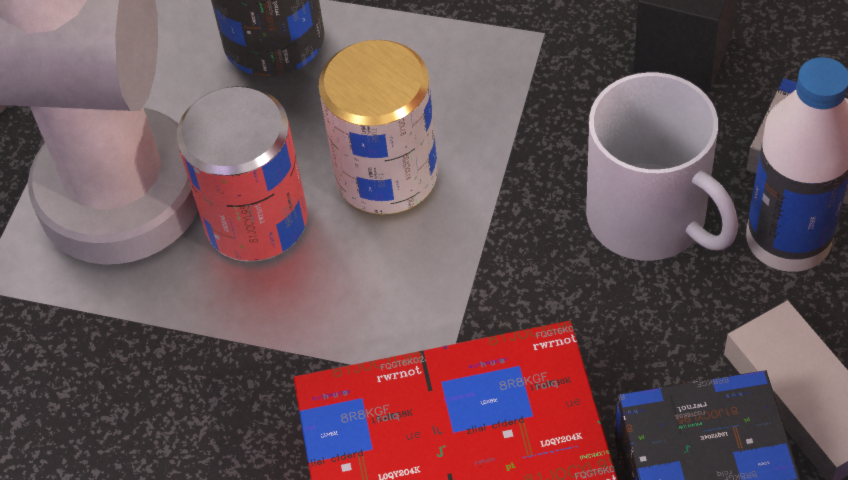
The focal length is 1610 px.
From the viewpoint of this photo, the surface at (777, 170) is 1016 millimetres away.
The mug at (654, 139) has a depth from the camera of 1124 millimetres.
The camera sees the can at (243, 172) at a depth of 1038 millimetres.
